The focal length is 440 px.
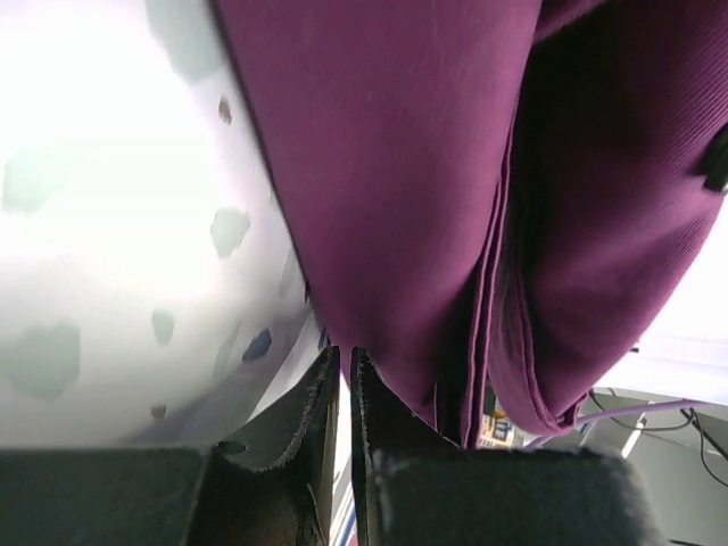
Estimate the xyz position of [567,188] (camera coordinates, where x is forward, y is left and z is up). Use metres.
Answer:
(0.108, -0.048, 0.022)

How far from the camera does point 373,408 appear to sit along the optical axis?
0.090 metres

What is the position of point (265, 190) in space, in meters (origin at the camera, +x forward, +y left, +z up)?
(0.109, 0.026, 0.021)

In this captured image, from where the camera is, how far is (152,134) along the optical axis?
71 mm

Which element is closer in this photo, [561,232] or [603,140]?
[603,140]

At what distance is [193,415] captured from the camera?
0.105 meters

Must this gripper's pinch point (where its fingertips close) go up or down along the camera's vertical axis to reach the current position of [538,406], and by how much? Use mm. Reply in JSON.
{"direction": "down", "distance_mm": 23}

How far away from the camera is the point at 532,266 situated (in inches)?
5.27

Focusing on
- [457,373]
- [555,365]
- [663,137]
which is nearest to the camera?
[663,137]

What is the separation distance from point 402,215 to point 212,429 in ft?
0.244

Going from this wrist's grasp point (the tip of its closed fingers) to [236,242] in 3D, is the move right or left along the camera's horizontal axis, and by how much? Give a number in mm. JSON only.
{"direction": "left", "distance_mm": 23}

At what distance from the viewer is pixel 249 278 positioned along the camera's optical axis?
4.49 inches

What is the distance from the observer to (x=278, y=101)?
8.5cm

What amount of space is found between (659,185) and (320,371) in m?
0.087

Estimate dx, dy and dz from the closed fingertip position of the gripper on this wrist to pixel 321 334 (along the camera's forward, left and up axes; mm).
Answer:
(32, 12, 1)

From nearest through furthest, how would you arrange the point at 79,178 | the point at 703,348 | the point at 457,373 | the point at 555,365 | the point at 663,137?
the point at 79,178, the point at 663,137, the point at 457,373, the point at 555,365, the point at 703,348

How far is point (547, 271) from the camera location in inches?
5.10

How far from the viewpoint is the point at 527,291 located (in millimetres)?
142

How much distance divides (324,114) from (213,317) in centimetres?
5.2

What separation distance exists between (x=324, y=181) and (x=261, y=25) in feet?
0.113

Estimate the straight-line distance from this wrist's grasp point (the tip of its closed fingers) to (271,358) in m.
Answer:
0.025

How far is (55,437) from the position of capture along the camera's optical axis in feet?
0.226

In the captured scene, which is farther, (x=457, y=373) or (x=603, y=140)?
(x=457, y=373)

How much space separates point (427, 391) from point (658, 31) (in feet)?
0.363

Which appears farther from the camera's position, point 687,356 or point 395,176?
point 687,356

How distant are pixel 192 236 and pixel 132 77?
0.031m

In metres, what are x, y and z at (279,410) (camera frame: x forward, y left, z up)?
(0.090, 0.019, -0.027)
